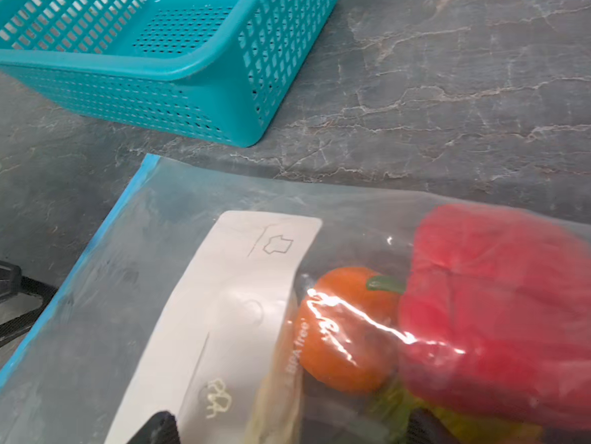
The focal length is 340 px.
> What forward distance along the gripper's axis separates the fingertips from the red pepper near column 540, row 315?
0.6 in
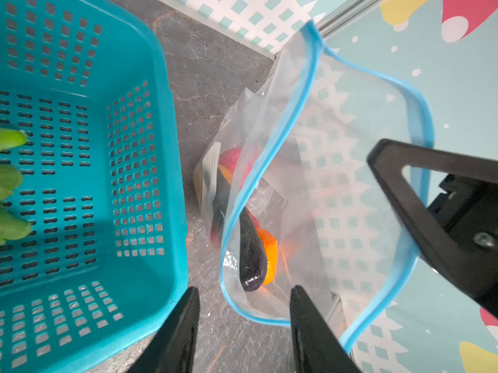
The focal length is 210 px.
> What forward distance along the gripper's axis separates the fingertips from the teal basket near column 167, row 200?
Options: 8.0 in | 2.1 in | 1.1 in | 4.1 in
4.1 in
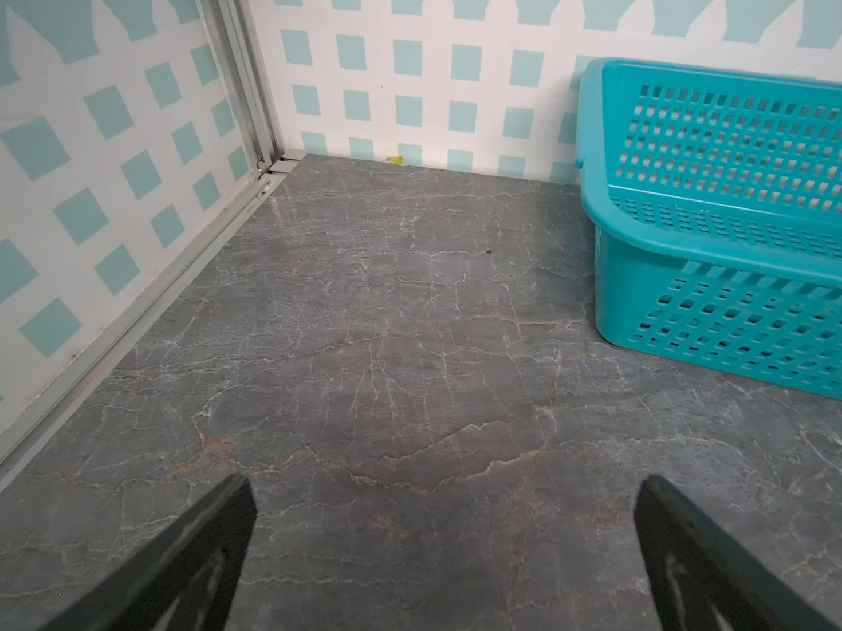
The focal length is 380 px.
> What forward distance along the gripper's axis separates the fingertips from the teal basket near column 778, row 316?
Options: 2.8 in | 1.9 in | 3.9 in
3.9 in
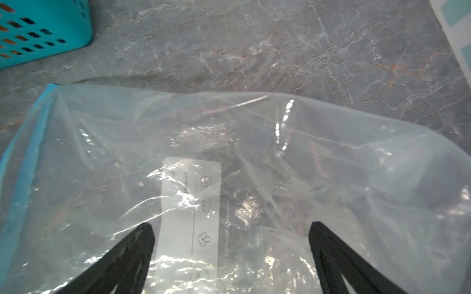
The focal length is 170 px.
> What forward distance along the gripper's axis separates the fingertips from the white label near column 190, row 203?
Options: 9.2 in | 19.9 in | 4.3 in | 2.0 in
2.0 in
